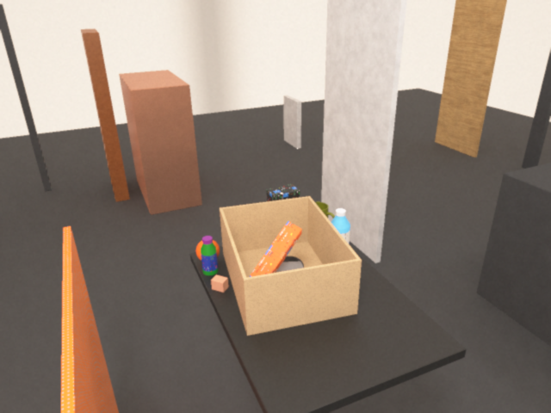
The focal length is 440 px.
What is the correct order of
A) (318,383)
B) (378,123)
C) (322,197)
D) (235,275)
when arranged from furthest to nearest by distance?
(322,197), (378,123), (235,275), (318,383)

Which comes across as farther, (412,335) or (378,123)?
(378,123)

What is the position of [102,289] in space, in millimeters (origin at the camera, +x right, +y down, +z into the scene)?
(-923, 444, 2330)

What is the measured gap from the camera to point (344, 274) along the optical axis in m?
1.10

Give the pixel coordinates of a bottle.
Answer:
(208, 256)

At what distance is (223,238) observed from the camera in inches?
54.25

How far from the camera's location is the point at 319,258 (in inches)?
54.91

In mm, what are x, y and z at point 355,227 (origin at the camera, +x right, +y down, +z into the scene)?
(485, 127, 2625)

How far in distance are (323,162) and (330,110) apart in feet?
1.18

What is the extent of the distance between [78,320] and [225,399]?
87.4 cm

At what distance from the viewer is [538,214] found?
1827 mm

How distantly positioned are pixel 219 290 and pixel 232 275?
5.4 cm

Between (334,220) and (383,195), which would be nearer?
(334,220)

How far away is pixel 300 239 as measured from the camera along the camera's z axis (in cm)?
149.4

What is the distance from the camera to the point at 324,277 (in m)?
1.08

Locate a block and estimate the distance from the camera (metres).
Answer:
[219, 283], 1.251 metres

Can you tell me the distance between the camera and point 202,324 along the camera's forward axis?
2.07 metres

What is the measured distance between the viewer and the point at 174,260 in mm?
2574

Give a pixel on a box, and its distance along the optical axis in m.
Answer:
[278,250], 1.152 m

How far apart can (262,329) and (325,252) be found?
1.124 ft
